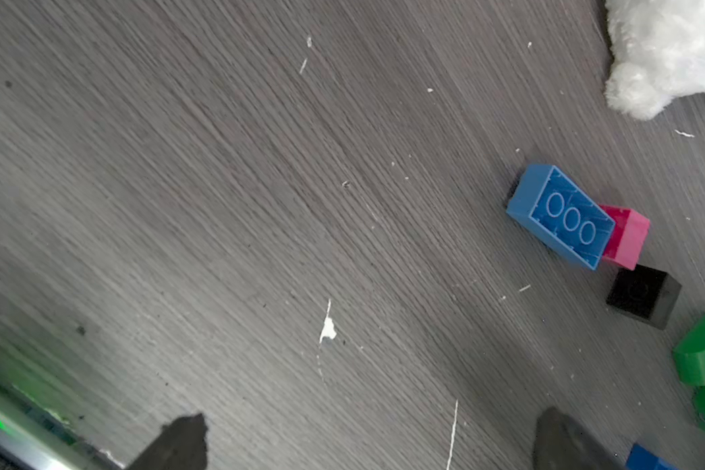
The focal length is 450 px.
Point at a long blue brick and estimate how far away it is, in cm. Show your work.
Position in the image: (560, 218)
Edges: (518, 180), (605, 250)
Apparent span = √((605 − 518)² + (250 − 180)²) = 112 px
Real span ≈ 6.9 cm
Depth = focal length × real span ÷ apparent span = 450 × 6.9 ÷ 112 = 27.7 cm
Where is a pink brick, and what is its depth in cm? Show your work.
Position in the image: (628, 236)
Edges: (613, 263), (627, 208)
Apparent span = √((627 − 613)² + (263 − 208)²) = 57 px
Real span ≈ 3.2 cm
Depth = focal length × real span ÷ apparent span = 450 × 3.2 ÷ 57 = 25.3 cm
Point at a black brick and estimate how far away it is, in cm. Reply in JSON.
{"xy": [641, 295], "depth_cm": 30.0}
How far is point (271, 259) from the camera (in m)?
0.212
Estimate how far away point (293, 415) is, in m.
0.223
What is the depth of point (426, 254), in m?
0.248
